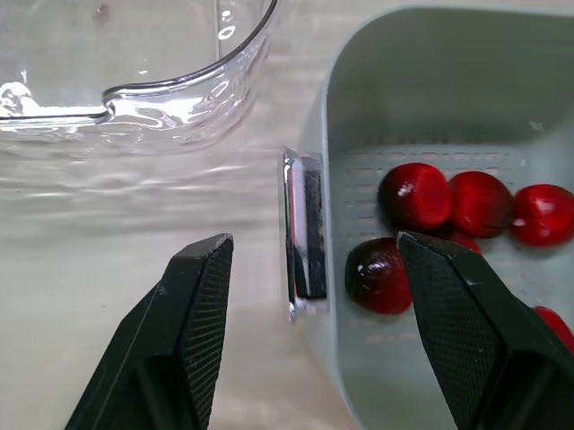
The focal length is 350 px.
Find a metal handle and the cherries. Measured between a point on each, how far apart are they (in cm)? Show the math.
Metal handle: pixel (305, 236), depth ≈ 9.4 cm
Cherries: pixel (416, 198), depth ≈ 14.7 cm
Gap in the image plane ≈ 5.1 cm
Depth gap = 14.7 - 9.4 = 5.3 cm
Total distance = √(gap in the image plane² + depth gap²) = √(5.1² + 5.3²) = 7.4 cm
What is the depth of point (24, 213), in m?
0.15
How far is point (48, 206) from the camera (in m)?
0.15
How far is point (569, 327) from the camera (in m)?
0.17
